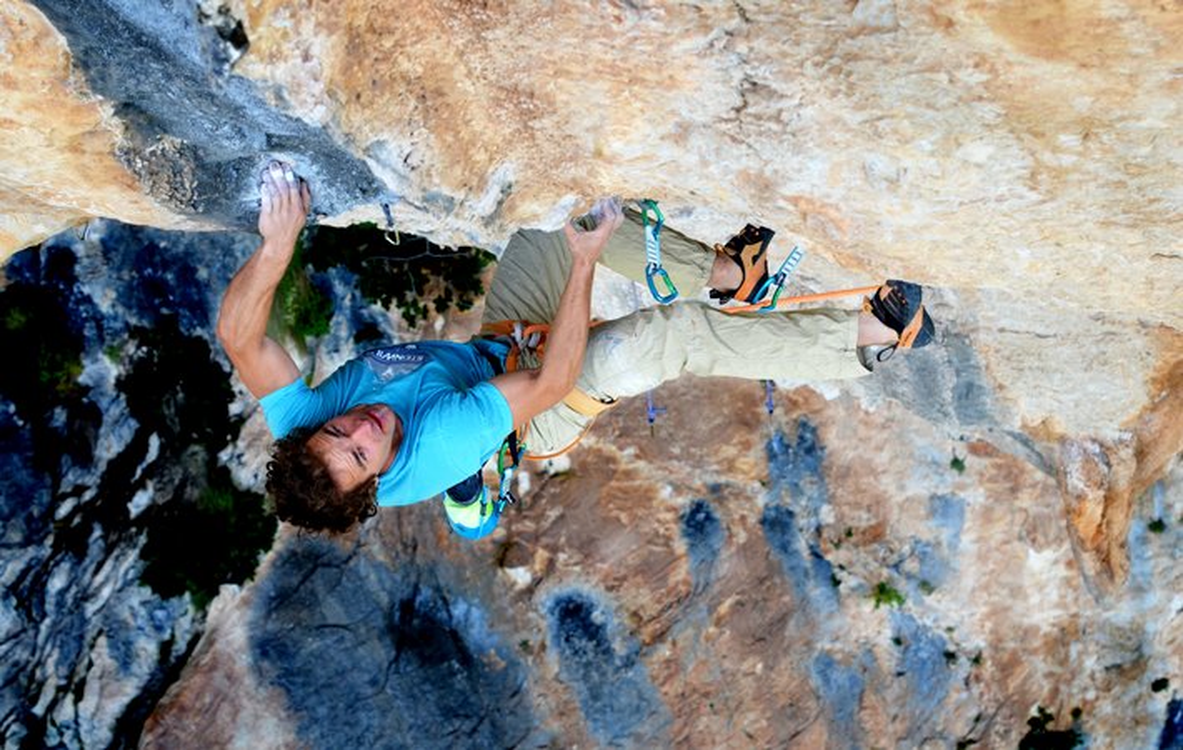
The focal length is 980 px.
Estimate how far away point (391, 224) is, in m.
4.516
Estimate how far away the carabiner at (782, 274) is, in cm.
435.5
